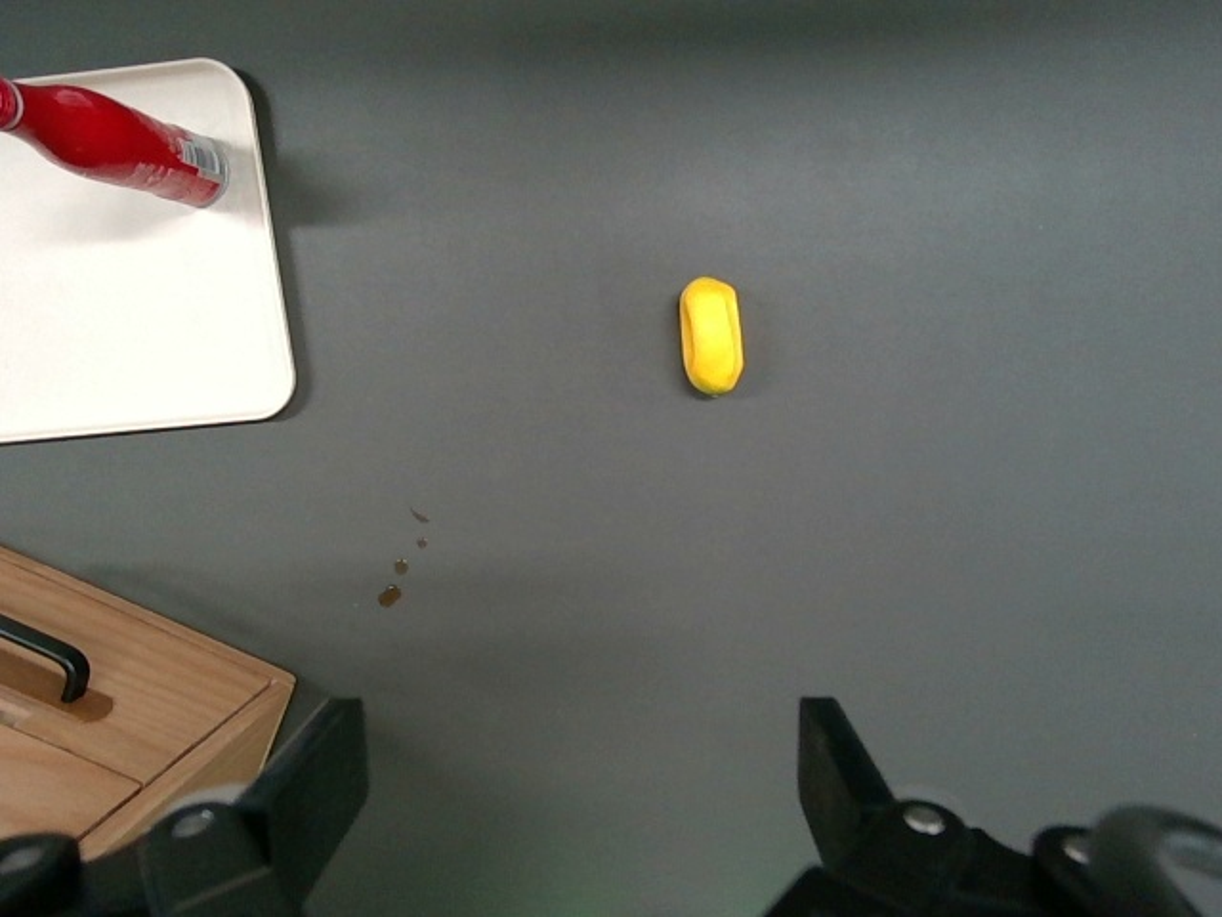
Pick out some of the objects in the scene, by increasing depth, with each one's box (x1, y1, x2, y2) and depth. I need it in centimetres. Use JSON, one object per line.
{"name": "red bottle", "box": [0, 78, 227, 208], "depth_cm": 42.9}
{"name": "yellow sponge", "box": [680, 277, 743, 395], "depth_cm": 50.9}
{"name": "wooden drawer box", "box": [0, 548, 294, 858], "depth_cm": 51.4}
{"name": "white tray", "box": [0, 59, 294, 443], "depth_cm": 57.1}

